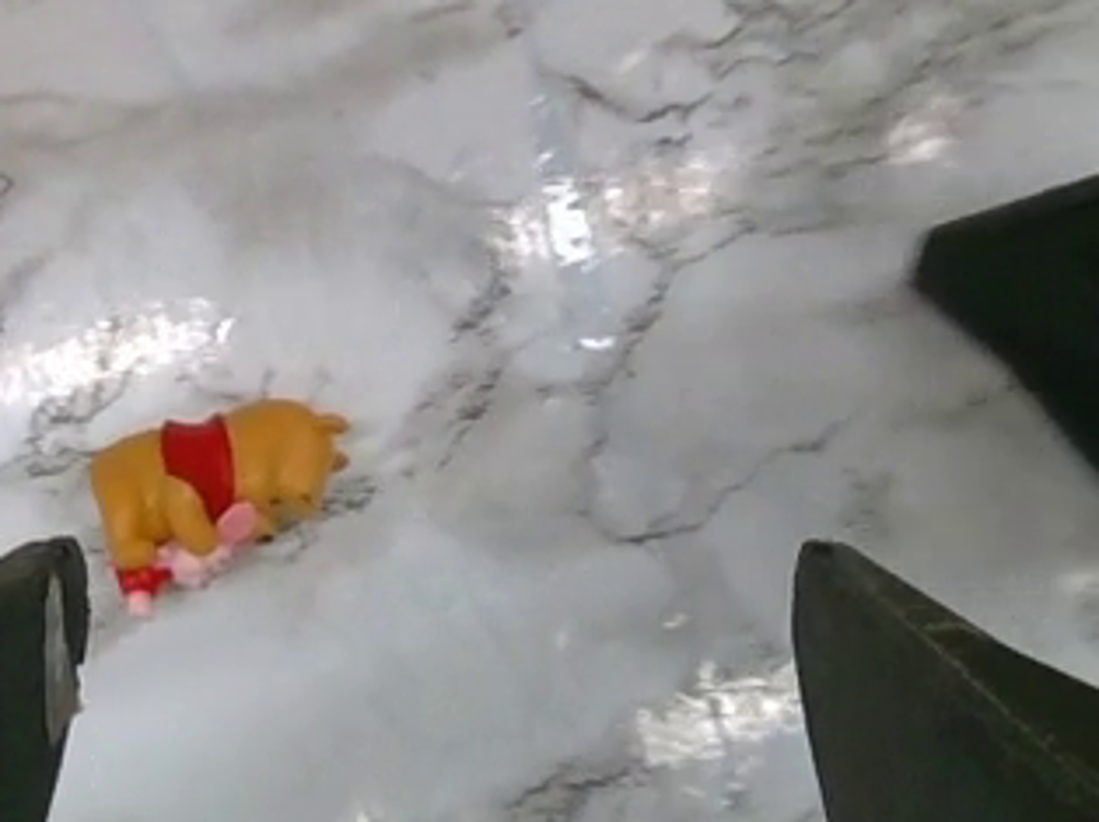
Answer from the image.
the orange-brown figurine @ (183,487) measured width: 1.0 in
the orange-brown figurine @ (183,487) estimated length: 1.9 in
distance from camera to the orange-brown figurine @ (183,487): 10.0 in
